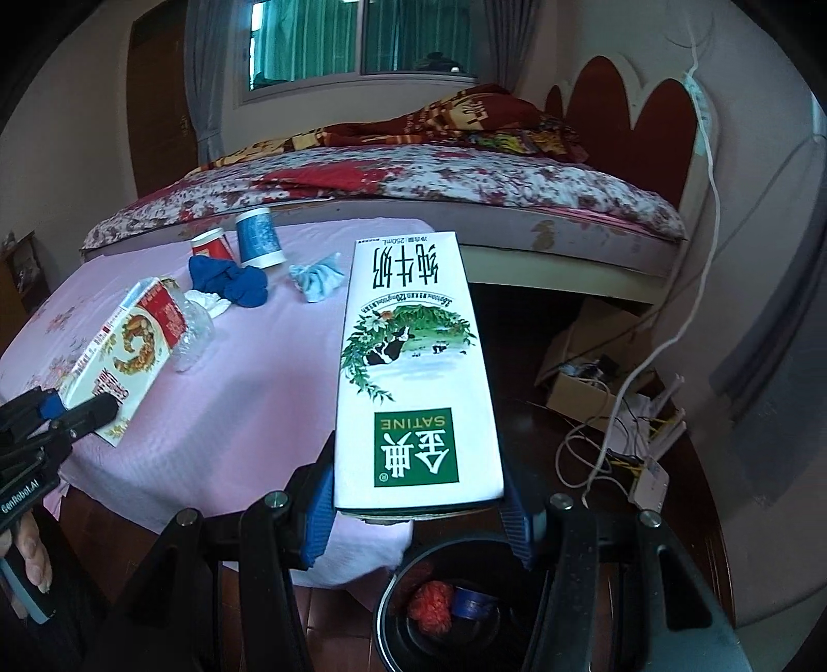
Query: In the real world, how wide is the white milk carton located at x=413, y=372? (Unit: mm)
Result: Just about 51 mm.
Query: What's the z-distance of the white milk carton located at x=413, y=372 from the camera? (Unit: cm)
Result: It's roughly 11 cm from the lens.
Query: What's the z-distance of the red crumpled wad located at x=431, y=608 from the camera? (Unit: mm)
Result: Somewhere near 412 mm.
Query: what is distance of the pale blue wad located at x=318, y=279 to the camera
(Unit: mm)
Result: The pale blue wad located at x=318, y=279 sits about 356 mm away.
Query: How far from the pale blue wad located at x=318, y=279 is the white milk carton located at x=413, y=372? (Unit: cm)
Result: Roughly 29 cm.
